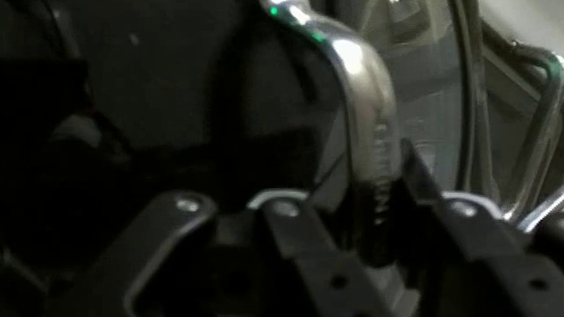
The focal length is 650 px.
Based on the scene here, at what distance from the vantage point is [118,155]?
7.37 inches

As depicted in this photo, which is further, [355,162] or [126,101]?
[126,101]

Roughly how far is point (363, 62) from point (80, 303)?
0.085m

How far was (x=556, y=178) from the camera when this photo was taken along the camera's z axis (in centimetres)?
36.2

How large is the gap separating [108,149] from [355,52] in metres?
0.077

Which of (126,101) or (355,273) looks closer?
(355,273)

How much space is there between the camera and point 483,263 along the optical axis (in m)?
0.105

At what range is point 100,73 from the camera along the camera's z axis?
179mm

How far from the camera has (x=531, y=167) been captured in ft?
1.000

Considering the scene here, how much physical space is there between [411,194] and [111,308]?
6.9 cm

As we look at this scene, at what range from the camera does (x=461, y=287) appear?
0.363ft

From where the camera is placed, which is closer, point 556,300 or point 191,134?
point 556,300

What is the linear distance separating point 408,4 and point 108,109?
0.116 m

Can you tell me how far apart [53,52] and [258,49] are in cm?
6.4

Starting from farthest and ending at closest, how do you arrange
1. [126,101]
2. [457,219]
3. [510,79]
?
[510,79] → [126,101] → [457,219]

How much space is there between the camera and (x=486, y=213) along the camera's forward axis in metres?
0.131

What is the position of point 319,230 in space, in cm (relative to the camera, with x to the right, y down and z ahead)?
(0.7, 1.3, 12.1)

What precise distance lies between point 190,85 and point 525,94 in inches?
8.47

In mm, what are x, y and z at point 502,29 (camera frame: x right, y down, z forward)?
(108, -64, 323)

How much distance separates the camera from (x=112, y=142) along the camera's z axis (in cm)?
18.5

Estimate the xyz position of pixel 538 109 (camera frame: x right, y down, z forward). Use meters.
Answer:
(0.118, -0.023, 0.307)

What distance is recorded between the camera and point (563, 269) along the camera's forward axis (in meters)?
0.119

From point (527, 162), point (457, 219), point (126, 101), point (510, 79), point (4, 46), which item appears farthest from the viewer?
point (510, 79)
